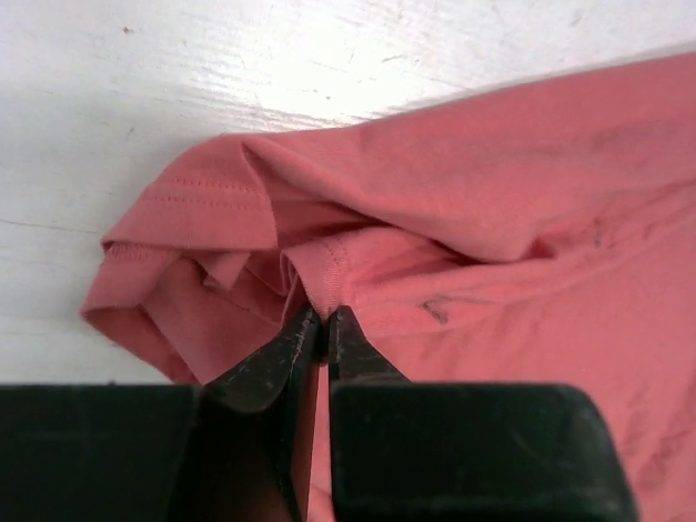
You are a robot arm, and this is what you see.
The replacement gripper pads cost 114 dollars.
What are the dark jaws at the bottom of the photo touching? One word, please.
fabric

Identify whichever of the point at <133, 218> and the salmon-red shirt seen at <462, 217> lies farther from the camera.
The salmon-red shirt seen at <462, 217>.

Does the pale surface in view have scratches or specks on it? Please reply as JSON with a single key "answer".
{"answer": "yes"}

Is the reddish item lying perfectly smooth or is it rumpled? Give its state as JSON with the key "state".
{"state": "rumpled"}

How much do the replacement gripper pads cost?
114 dollars

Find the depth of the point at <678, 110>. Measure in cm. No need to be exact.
About 22 cm.

